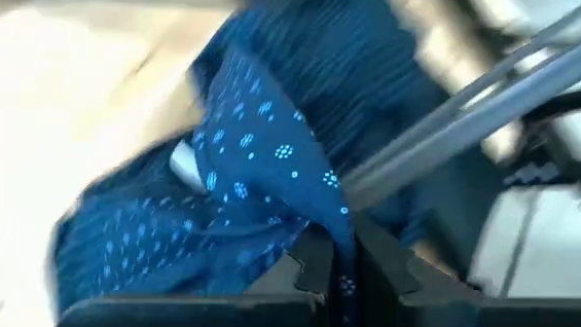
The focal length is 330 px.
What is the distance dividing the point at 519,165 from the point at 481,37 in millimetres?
363

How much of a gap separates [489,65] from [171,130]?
2.067 ft

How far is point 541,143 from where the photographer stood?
730mm

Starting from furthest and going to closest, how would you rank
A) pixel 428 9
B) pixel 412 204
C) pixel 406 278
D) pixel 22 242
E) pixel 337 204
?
pixel 428 9 → pixel 412 204 → pixel 22 242 → pixel 337 204 → pixel 406 278

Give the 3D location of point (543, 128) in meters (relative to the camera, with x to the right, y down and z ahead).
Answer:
(0.569, -0.080, 0.721)

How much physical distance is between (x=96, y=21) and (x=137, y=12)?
0.042 metres

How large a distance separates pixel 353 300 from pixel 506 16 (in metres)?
0.818

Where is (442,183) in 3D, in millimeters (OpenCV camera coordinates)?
(244, 32, 523)

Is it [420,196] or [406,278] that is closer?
[406,278]

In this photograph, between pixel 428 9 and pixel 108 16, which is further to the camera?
pixel 428 9

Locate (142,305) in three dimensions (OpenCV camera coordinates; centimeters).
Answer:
(-1.6, 1.5, 3.6)

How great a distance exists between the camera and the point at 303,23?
1.259 feet

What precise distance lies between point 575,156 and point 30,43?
3.320ft

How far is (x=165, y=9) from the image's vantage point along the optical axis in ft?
1.251

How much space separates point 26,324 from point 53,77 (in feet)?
0.740

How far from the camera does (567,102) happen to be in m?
0.640

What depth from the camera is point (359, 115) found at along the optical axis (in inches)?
15.50

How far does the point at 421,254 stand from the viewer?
1.692ft

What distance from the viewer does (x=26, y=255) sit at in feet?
0.989

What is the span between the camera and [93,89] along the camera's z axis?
0.340 metres

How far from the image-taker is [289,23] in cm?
37.8

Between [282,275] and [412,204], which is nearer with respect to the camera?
[282,275]

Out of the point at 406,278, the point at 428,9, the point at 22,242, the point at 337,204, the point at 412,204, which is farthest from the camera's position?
the point at 428,9
